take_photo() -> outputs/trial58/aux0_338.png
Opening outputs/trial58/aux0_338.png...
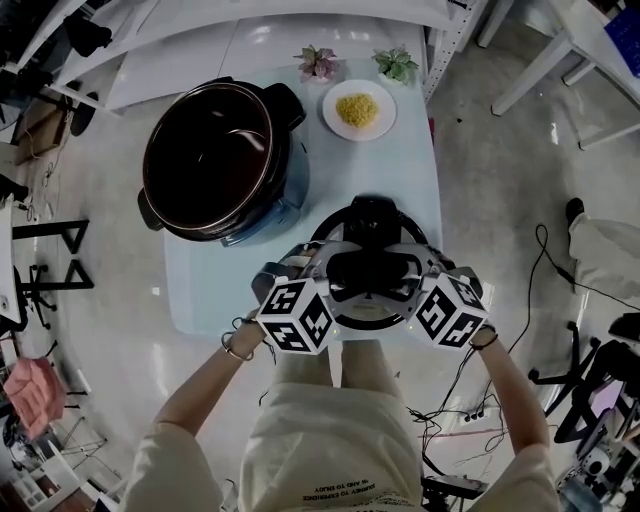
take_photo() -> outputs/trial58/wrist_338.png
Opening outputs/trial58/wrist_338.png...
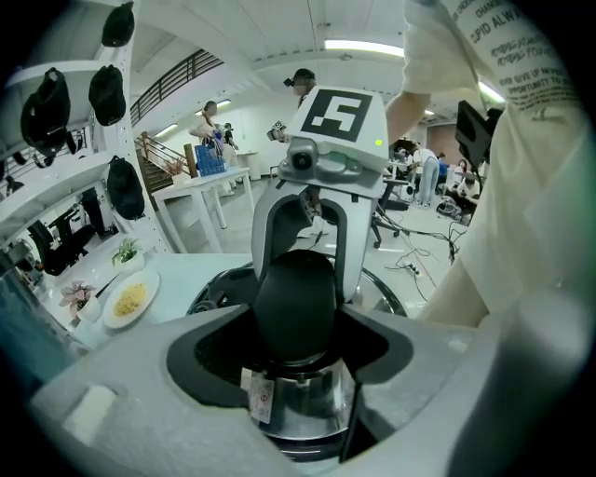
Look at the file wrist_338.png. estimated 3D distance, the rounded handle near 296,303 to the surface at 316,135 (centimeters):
13.0
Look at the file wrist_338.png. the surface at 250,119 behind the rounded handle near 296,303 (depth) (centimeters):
305.4
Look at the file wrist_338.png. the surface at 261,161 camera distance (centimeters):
364.5
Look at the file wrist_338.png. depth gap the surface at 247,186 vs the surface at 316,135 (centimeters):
142.5
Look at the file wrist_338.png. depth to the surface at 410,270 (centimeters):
98.9
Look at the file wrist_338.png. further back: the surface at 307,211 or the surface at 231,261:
surface at 231,261
